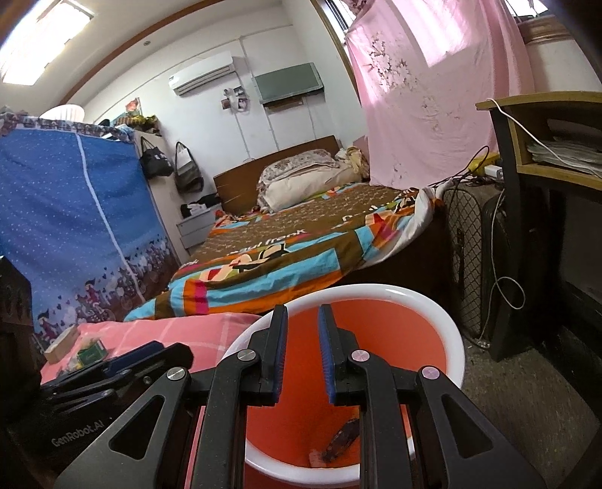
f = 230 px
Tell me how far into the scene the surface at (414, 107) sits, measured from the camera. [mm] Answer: 931 mm.
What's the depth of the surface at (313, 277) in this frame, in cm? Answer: 60.9 cm.
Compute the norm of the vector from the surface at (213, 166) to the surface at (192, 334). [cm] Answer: 248.8 cm.
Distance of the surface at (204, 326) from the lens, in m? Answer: 0.341 m.
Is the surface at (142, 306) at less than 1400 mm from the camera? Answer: Yes.
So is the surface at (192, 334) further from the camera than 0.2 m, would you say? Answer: Yes.
